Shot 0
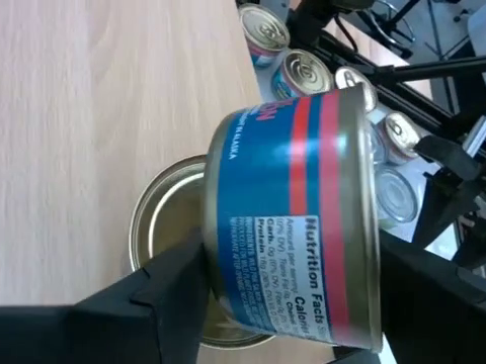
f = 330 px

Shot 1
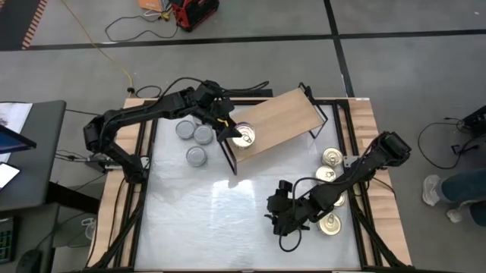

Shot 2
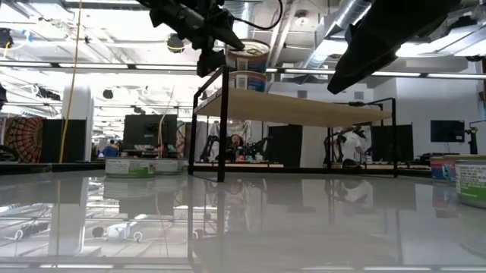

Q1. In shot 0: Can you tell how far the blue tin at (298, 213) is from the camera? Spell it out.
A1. Eight centimetres

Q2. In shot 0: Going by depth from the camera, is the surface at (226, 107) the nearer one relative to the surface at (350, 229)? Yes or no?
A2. No

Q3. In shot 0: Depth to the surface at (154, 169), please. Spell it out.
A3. Eighteen centimetres

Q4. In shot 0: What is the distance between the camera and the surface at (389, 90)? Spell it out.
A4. Fifty-eight centimetres

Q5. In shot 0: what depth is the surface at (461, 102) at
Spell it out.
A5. Sixty-four centimetres

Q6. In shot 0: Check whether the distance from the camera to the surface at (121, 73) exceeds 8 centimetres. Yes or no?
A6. Yes

